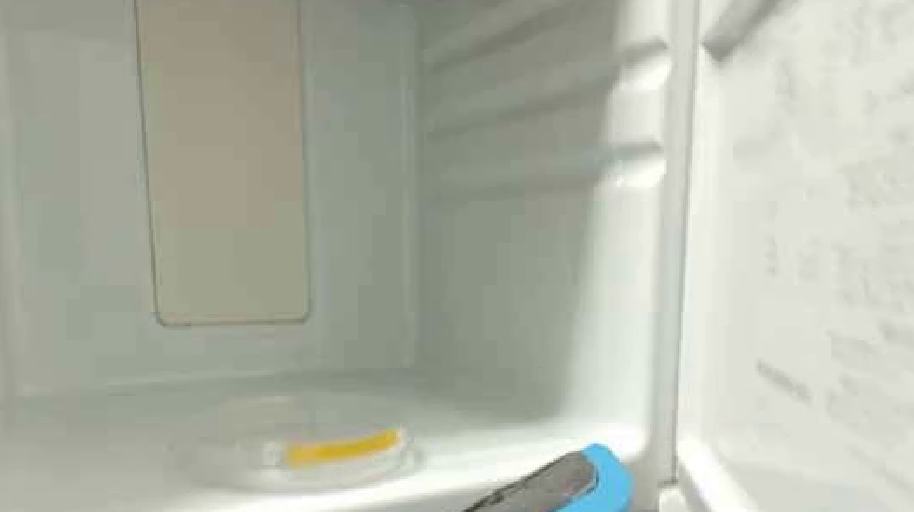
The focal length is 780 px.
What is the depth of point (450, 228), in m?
0.528
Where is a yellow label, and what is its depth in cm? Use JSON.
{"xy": [341, 450], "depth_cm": 30.2}
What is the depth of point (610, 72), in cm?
36.5
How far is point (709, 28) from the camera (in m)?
0.319
